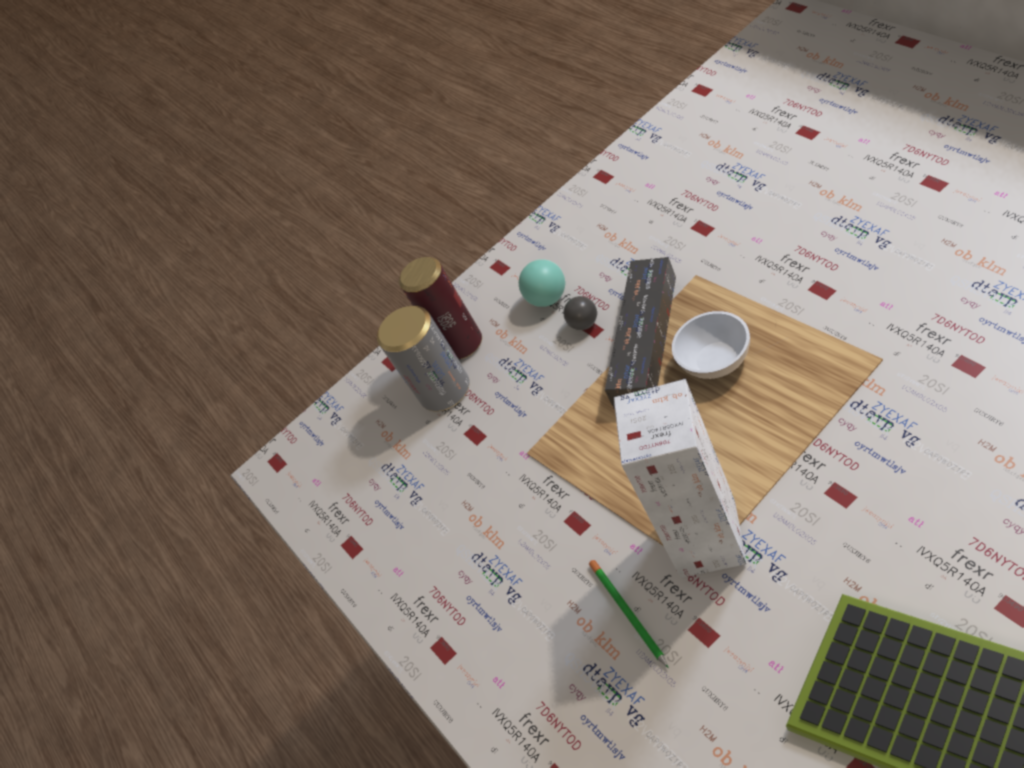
What is the true 3D distance from the can at x=423, y=358 to the box at x=641, y=327, in metres?
Answer: 0.24 meters.
From the camera, how far is the box at x=641, y=327, in metres?
Answer: 1.23 meters.
Is the surface at x=1015, y=650 less than 0.4 meters from the camera?
Answer: Nope.
how far away is the ball at x=541, y=283 from the camera in this shot
Answer in metres.
Answer: 1.32 meters.
Say the depth of the can at x=423, y=358. Answer in metres.
Answer: 1.25 meters.
Give me the depth of the surface at x=311, y=58. Answer in metres.
Answer: 3.43 meters.
